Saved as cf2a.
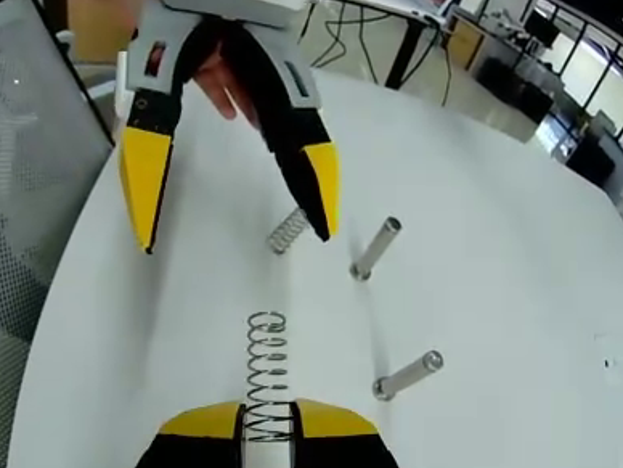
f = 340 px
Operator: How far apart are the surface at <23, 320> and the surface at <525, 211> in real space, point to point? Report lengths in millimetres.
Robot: 588
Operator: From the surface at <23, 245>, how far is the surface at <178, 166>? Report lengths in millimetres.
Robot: 149
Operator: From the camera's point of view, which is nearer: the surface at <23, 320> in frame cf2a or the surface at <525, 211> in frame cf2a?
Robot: surface at <23, 320> in frame cf2a
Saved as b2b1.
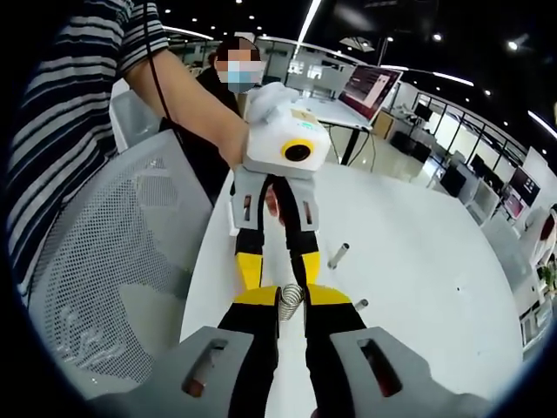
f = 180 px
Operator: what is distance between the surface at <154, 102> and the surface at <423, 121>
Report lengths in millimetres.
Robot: 5659
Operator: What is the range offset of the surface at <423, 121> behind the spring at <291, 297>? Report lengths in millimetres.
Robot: 3506
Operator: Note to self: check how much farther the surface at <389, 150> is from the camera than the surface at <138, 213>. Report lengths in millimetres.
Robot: 3702
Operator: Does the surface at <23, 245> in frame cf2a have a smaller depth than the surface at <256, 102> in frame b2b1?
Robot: No.
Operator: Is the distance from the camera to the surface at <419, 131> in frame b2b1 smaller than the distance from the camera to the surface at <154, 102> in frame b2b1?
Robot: No.
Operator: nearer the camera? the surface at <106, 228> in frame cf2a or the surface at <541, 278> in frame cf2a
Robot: surface at <106, 228> in frame cf2a
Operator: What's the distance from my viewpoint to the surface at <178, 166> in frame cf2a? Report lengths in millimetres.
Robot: 279
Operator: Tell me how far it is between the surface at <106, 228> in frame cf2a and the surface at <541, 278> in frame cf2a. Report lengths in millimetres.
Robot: 451
